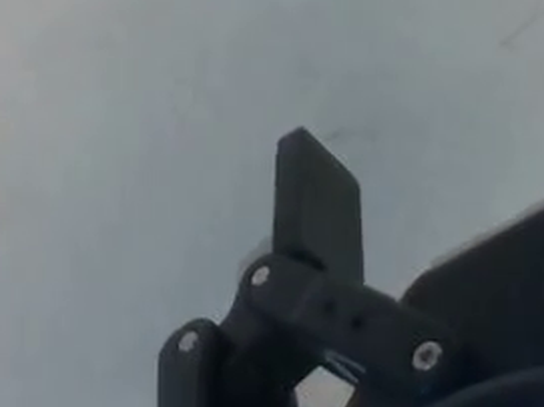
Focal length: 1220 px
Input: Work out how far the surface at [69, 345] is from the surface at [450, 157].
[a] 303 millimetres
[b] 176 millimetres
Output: b
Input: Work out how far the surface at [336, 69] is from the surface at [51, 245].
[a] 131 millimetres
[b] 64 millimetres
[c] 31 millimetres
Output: a
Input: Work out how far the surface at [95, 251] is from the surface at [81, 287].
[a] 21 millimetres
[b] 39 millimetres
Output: a
